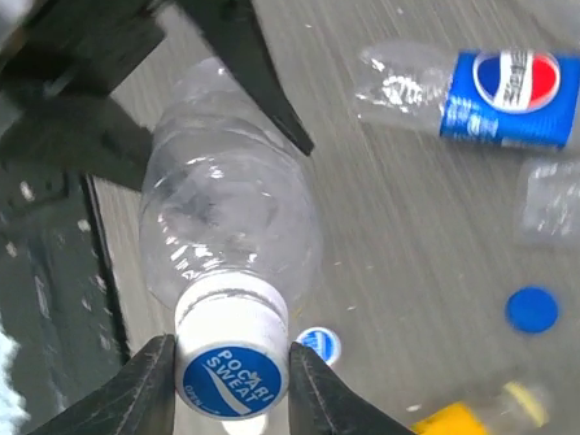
In the camera image, if the gripper moves a little to the left, is it moving away from or toward the blue cap @ 532,309? -> away from
Counting pixel columns from the left edge, does the blue cap @ 532,309 sit in a higher-numbered column than the blue-and-white bottle cap @ 230,309? -> yes
